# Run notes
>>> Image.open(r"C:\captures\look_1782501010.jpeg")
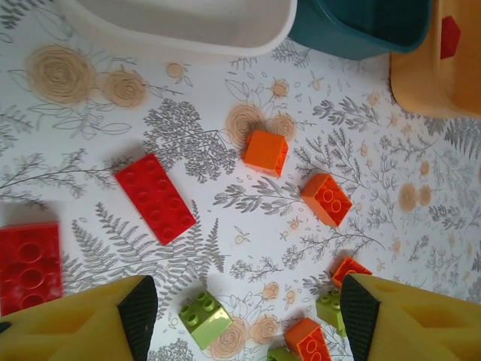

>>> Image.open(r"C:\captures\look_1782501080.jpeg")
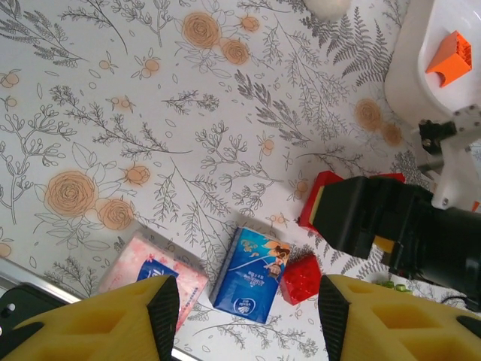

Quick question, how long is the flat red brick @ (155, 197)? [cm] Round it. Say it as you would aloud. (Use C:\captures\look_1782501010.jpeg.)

six centimetres

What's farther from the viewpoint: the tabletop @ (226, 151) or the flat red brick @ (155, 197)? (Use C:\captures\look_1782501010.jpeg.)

the tabletop

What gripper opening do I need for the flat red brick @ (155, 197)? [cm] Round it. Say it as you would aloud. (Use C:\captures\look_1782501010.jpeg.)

three centimetres

